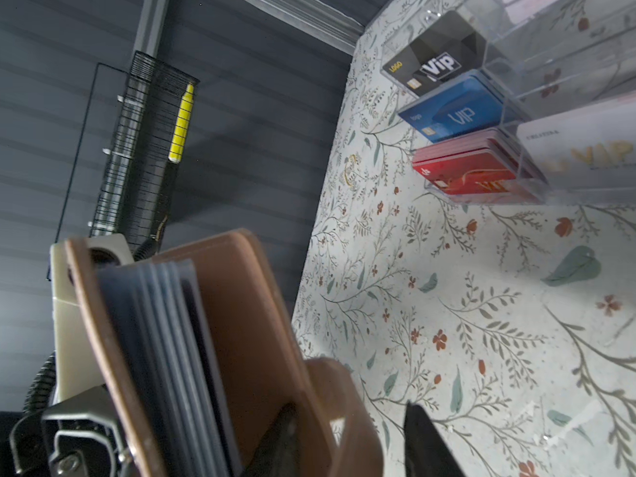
How much larger is the depth of the point at (6, 2) than that of the point at (528, 228)?
Approximately 14.4 inches
How far back from the lens is the point at (312, 215)?
Approximately 29.7 inches
Checking: how far is the point at (396, 267) from the point at (200, 243)?
Approximately 11.8 inches
Give me the difference in range between the point at (51, 52) and the point at (589, 425), the first being farther.
Approximately 17.3 inches
From where this photo was taken, how far away is the point at (396, 267)?
Approximately 14.1 inches
